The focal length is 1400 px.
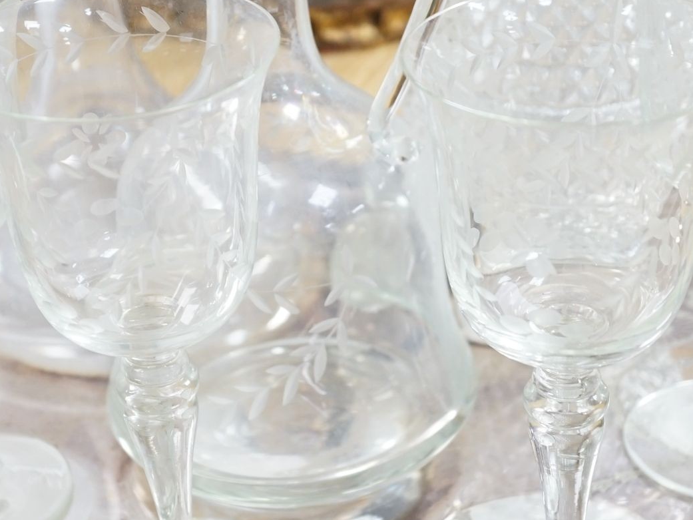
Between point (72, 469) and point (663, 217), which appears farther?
point (72, 469)

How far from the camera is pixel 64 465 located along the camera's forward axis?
0.61 meters

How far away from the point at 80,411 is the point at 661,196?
32 cm

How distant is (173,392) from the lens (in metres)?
0.49

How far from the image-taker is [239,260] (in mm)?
479

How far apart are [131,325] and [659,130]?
18cm

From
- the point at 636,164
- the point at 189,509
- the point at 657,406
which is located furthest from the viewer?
the point at 657,406

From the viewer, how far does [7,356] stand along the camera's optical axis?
0.68 m

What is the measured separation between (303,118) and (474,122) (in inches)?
7.7

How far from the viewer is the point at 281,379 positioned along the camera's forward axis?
624 mm

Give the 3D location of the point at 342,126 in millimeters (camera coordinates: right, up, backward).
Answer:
(-2, 58, -607)

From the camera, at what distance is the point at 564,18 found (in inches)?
20.6

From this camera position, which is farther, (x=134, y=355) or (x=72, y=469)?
(x=72, y=469)

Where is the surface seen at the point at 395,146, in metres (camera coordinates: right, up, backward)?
(0.02, 0.05, -0.57)

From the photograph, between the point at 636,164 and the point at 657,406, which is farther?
the point at 657,406

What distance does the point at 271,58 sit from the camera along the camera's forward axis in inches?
18.0

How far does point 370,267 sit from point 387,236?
0.05 feet

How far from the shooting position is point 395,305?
2.09 feet

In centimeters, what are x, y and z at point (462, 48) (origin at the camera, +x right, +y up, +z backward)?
(4, 8, -51)

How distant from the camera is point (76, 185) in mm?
453

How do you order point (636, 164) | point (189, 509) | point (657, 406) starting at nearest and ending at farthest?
point (636, 164), point (189, 509), point (657, 406)

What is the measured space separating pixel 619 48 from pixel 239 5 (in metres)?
0.14

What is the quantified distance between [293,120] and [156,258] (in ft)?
0.50
